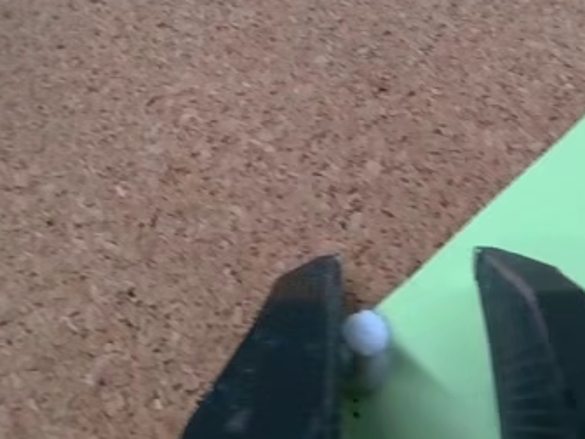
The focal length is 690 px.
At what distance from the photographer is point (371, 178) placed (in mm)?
124

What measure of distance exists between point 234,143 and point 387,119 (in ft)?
0.098

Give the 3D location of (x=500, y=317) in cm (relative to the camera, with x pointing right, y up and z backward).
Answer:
(2.8, -1.3, -9.1)

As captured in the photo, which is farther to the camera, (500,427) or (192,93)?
(192,93)

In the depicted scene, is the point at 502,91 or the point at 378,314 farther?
the point at 502,91

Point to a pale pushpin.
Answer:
(368,337)

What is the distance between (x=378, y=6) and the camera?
151 mm

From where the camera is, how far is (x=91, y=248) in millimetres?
122

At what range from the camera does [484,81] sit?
0.134 m

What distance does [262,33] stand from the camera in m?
0.150

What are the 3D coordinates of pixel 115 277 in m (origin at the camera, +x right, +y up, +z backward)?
(-0.029, -0.010, -0.118)

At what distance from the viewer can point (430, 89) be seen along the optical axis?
13.4 centimetres

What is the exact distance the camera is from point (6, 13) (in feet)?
0.549

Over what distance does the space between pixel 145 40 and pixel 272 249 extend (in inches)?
2.54

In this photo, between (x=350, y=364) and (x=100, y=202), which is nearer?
(x=350, y=364)

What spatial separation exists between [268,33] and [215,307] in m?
0.067

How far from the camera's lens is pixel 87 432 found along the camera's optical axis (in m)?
0.103

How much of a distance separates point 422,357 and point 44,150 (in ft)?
0.275
